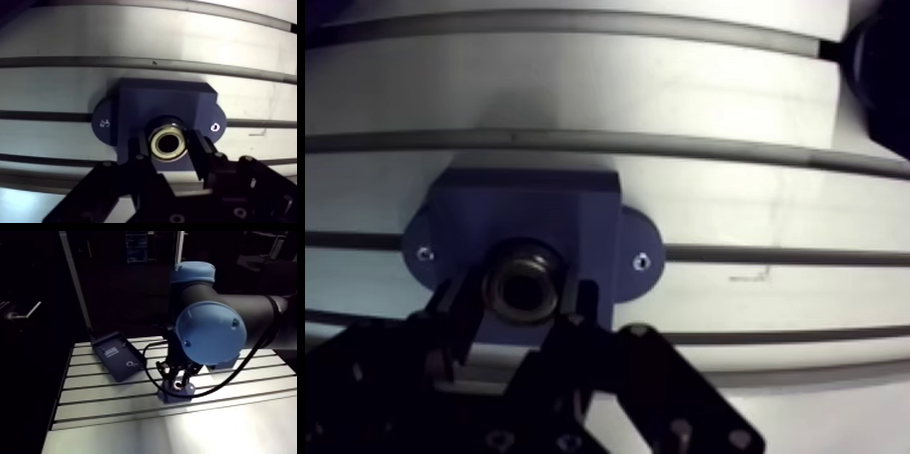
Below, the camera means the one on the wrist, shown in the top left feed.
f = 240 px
Find the distance between the spot at (172, 177) and the camera. [mm] No need to be exact.
242 mm
Given the spot at (205, 93) and the spot at (6, 216), return the one farther from the camera.
the spot at (6, 216)
I'd like the distance from the camera to the spot at (294, 53). [mm] No need to be exact.
196 mm
Estimate the camera's range to the dark blue housing seen at (161, 107). [mm] No need to be exact.
179 mm
Please report the distance between the lens and the slotted table seen at (19, 84). [mm] No need to be exact.
183 mm
The spot at (170, 165) — depth in mm? No need to be exact.
201 mm
